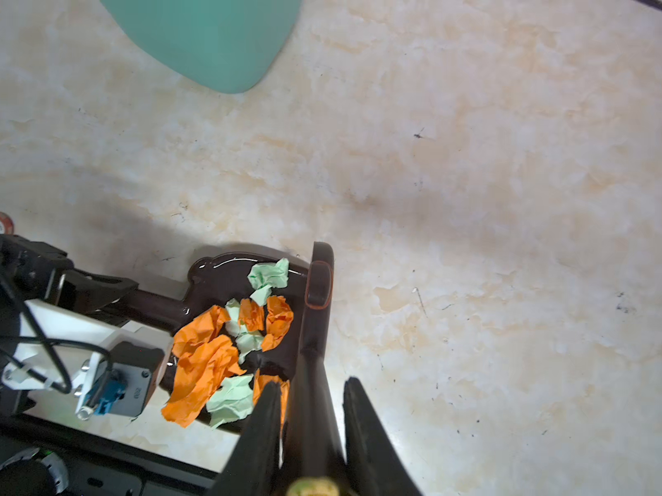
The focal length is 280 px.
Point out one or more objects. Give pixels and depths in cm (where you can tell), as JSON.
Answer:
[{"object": "dark brown dustpan", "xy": [219, 274], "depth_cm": 29.9}, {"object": "green bin", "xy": [205, 38], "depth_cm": 23.3}, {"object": "dark brush", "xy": [315, 292]}]

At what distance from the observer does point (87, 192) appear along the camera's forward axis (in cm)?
29.5

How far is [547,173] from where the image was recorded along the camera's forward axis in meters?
0.376

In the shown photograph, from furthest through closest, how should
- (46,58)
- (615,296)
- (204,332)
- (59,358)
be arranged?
(615,296) → (46,58) → (204,332) → (59,358)

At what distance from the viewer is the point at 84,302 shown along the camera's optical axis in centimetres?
19.9

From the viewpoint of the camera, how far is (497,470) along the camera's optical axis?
1.113 feet

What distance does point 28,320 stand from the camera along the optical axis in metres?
0.162

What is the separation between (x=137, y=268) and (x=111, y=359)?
165 mm

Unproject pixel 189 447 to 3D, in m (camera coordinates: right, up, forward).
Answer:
(-0.152, -0.198, 0.295)

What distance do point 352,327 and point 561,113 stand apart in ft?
1.261

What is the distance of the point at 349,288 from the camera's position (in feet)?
1.082

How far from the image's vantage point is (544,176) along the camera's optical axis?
37.5 cm

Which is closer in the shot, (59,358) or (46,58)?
(59,358)

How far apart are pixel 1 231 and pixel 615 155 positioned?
752 mm

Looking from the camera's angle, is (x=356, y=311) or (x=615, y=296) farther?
(x=615, y=296)

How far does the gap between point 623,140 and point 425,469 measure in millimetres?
470

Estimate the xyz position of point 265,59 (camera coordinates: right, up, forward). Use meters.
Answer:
(-0.075, 0.201, 0.303)

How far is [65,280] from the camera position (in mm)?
188
